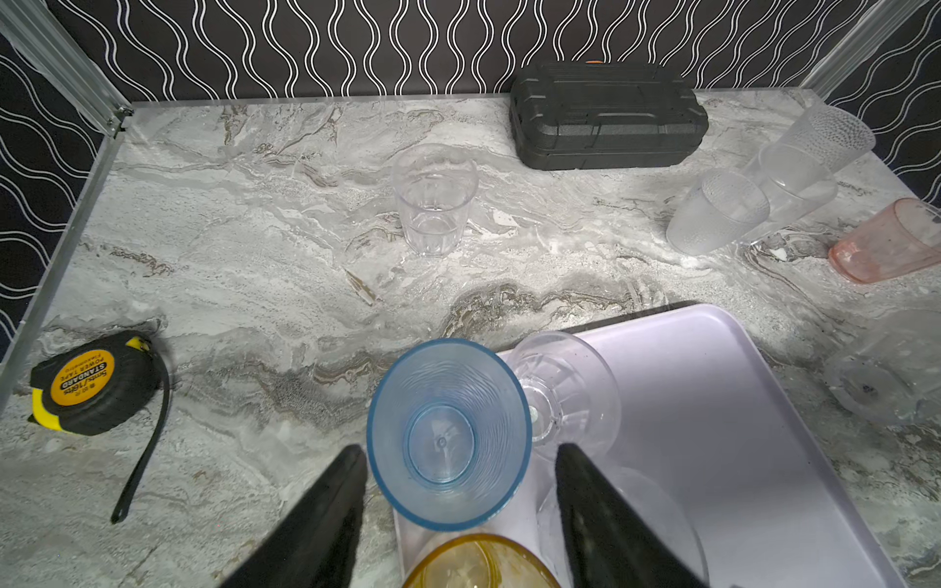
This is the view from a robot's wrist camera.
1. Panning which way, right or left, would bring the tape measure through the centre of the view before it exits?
left
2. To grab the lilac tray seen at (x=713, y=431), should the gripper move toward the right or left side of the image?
right
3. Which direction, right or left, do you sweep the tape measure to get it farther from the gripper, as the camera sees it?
left
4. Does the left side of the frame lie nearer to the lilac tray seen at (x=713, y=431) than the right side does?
no
